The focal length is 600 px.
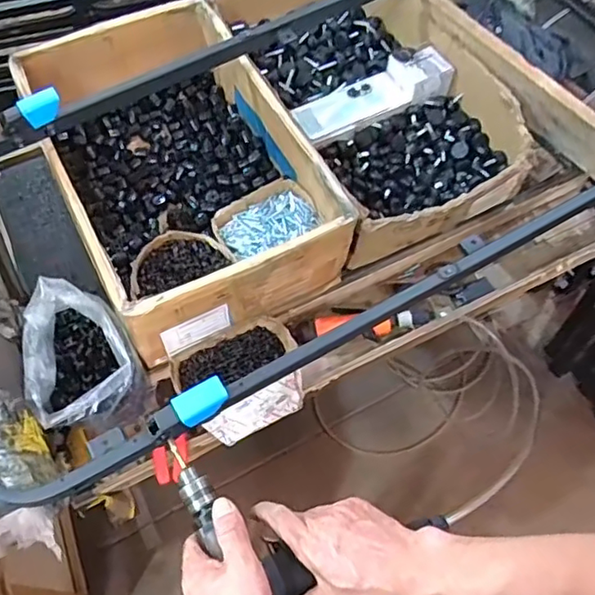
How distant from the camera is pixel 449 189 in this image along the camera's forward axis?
1.025 metres

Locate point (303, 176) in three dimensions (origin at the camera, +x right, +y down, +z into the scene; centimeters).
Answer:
(0.8, -18.7, 92.4)

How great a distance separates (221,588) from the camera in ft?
1.692

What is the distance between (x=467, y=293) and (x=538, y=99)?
32.6 centimetres

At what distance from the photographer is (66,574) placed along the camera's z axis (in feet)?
4.039

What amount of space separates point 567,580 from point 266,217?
63.1 cm

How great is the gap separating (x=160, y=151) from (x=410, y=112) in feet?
1.446

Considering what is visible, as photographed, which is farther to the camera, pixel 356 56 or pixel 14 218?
pixel 356 56

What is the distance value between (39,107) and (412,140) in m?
0.609

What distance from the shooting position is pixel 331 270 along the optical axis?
91.8 centimetres

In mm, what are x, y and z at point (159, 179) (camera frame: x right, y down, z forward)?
(-239, -205, 1017)

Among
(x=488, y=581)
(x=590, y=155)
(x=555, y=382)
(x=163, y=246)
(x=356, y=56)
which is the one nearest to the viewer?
(x=488, y=581)

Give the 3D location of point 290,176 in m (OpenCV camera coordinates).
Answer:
(-0.013, -0.201, 0.993)

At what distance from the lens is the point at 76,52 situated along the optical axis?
966 millimetres

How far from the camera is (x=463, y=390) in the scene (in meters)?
1.570

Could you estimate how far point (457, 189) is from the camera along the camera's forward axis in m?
1.023

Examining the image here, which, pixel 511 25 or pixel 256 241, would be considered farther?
pixel 511 25

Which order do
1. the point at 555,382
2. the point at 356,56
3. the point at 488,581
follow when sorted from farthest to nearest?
1. the point at 555,382
2. the point at 356,56
3. the point at 488,581

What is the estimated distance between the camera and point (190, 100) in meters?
1.078

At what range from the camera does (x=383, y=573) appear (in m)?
0.518

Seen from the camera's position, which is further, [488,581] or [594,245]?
[594,245]

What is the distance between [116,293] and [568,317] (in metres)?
1.313

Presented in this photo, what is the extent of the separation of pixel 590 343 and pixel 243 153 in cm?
110.9
